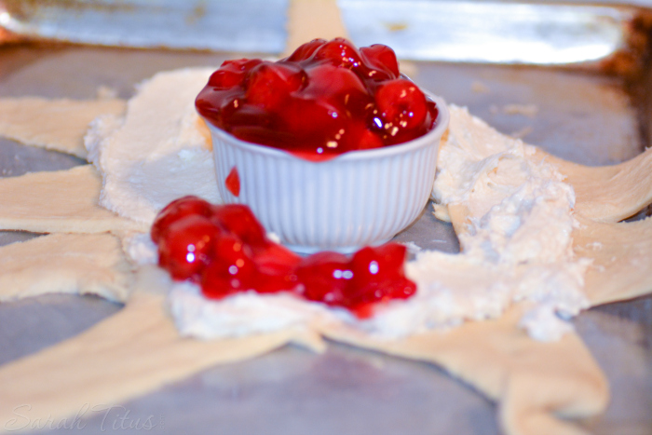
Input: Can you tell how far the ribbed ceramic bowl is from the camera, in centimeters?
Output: 32.7 cm
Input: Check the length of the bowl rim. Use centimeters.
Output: 8.3 cm
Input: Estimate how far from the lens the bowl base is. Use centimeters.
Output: 34.8 cm
